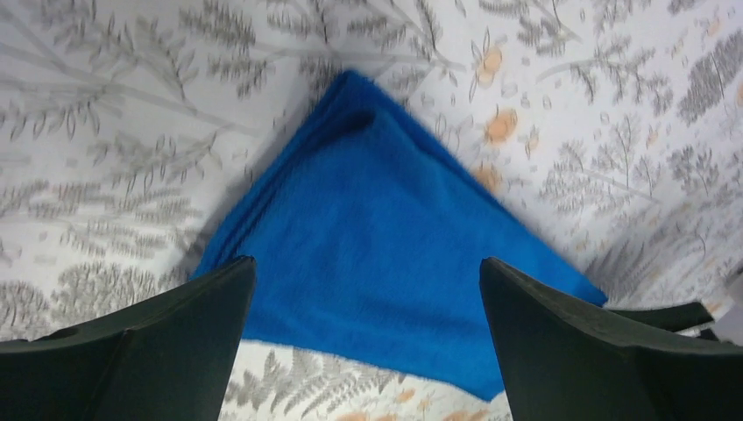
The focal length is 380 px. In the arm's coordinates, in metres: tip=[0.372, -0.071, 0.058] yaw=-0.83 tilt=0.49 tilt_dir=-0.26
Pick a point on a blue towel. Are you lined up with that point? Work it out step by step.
Blue towel: at (370, 225)
Where the gripper would land: (328, 203)
Error right in the image ≈ 0.021 m
Error up in the image ≈ -0.018 m
Image right, in the arm's axes = (cos(yaw), sin(yaw)) = (cos(-0.83), sin(-0.83)) = (0.675, -0.738)
Image up, in the arm's axes = (-sin(yaw), cos(yaw)) = (0.738, 0.675)
Move = error right × image right + error up × image up = 0.021 × (0.675, -0.738) + (-0.018) × (0.738, 0.675) = (0.001, -0.028) m
Target = tip + move = (0.372, -0.071) + (0.001, -0.028) = (0.373, -0.099) m
Length of the move = √(0.001² + (-0.028)²) = 0.028 m
Lined up (within 0.02 m)? 0.028 ≥ 0.02, so no
